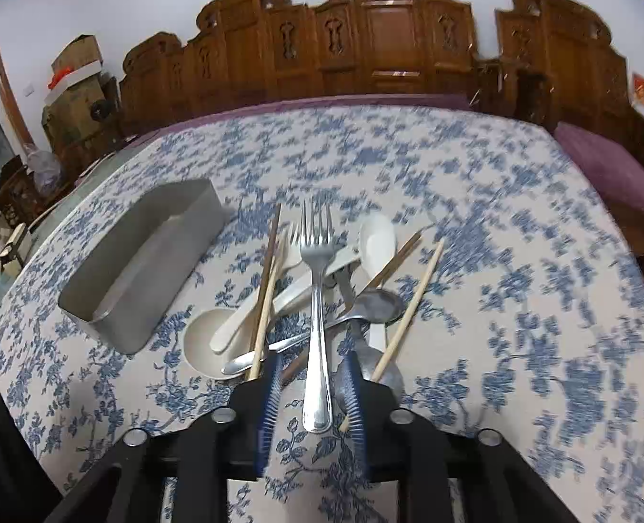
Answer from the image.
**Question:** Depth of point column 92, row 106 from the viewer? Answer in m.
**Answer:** Roughly 1.248 meters from the viewpoint.

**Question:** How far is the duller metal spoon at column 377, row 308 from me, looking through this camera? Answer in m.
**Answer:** That's 0.212 meters.

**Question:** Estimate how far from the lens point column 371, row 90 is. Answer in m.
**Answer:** Its depth is about 1.094 meters.

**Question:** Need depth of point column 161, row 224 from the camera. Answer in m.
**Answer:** The camera is 0.366 meters from point column 161, row 224.

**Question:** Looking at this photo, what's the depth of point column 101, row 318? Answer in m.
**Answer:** Depth: 0.184 meters.

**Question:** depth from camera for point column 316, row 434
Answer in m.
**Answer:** That's 0.158 meters.

